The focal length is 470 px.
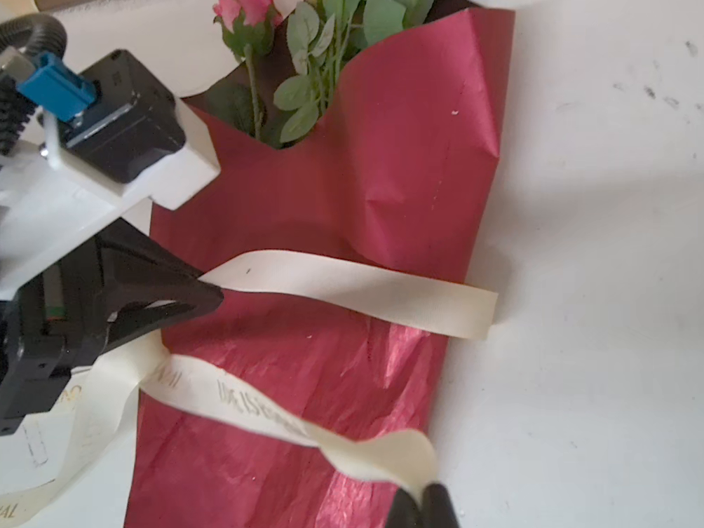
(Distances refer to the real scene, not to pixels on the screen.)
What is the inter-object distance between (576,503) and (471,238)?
13.7cm

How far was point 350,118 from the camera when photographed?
278 mm

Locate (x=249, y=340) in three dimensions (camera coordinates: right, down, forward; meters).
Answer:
(-0.059, 0.043, 0.301)

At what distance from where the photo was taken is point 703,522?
20.0cm

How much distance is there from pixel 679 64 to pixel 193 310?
0.320 meters

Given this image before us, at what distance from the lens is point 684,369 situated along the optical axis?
219 mm

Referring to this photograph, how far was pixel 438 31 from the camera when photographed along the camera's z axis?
0.843ft

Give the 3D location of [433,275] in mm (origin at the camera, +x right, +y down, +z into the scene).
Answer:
(47, 5, 254)

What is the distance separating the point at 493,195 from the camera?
289 mm

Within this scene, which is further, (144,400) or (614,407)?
(144,400)

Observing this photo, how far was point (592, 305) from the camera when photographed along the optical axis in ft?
0.808

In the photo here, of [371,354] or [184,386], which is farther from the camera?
[184,386]

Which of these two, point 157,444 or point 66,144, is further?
point 157,444

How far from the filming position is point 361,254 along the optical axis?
0.891 ft

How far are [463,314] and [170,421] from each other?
0.185m

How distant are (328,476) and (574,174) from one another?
0.214 m

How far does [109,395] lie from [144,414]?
24 mm

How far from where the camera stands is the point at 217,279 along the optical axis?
0.299 metres

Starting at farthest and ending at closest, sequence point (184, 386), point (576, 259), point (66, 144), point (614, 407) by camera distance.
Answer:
point (184, 386), point (576, 259), point (614, 407), point (66, 144)

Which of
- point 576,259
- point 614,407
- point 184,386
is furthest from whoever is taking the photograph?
point 184,386

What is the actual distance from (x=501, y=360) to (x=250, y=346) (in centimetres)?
15.0

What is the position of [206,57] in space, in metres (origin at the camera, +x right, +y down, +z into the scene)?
(-0.129, -0.179, 0.451)

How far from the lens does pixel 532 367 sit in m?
0.252
